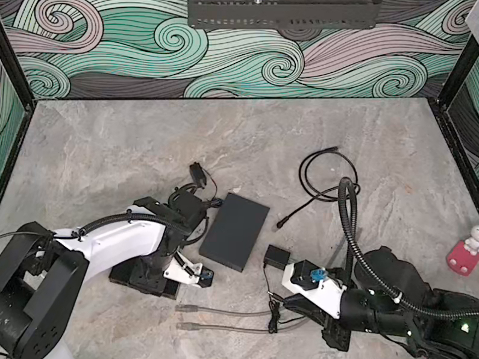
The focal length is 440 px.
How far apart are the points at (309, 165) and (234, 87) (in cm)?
34.7
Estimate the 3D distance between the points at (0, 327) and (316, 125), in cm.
92.7
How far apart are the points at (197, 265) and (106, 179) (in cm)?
37.1
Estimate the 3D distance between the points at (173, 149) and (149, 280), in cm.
41.3
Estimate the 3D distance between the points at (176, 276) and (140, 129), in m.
0.48
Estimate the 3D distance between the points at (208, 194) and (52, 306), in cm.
61.6
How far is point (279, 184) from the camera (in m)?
1.06
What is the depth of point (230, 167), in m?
1.10
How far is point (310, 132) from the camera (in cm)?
118.0
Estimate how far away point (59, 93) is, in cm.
127.7
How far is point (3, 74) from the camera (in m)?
1.16
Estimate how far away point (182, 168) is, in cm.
110.3
